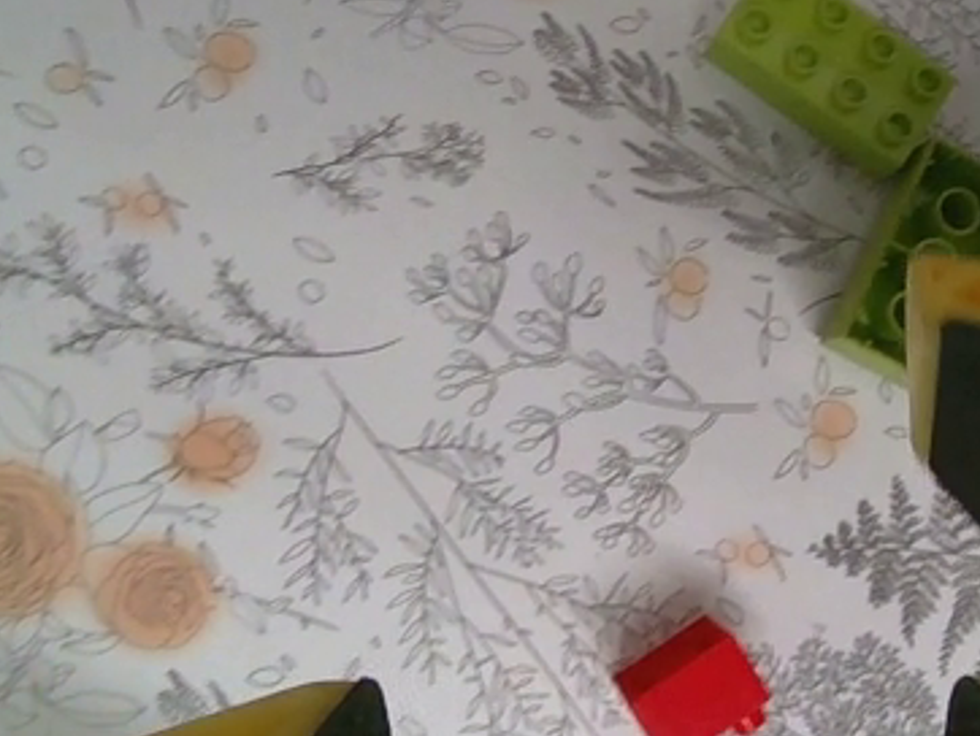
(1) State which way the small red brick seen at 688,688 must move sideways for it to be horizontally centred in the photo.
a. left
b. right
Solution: a
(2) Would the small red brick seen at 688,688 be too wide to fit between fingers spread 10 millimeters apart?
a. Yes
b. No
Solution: a
